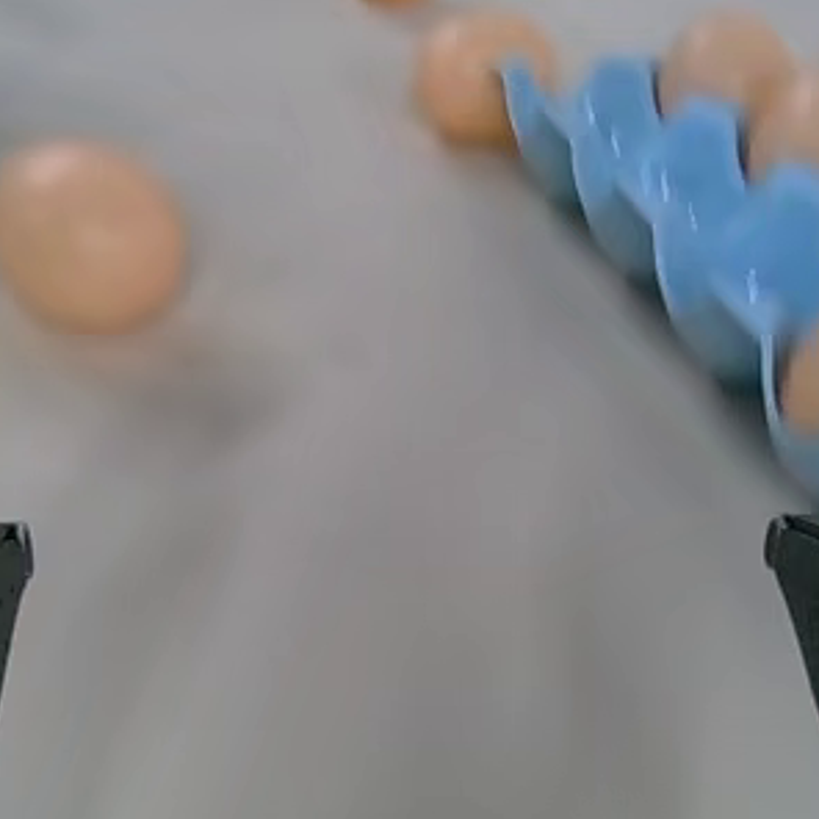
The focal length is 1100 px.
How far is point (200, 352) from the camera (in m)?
0.259
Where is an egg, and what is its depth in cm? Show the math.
Location: (81, 219)
Opposite edges: (85, 145), (85, 330)
Span in pixels = 330 - 145 = 185 px
Real span ≈ 4.2 cm
Distance = focal length · real span / span in pixels = 1100 · 4.2 / 185 = 25.0 cm
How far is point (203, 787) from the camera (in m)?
0.171
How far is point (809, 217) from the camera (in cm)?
26.4
